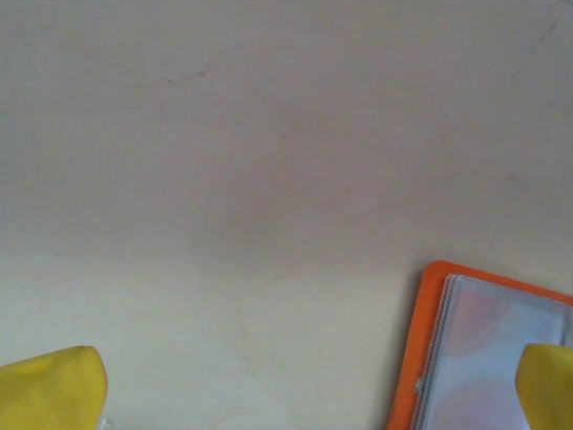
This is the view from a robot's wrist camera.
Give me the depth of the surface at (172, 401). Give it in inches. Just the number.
6.3
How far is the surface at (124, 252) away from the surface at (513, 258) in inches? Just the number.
6.6
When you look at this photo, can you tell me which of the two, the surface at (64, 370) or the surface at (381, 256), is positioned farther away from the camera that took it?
surface at (381, 256)
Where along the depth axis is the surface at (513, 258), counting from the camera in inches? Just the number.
7.2
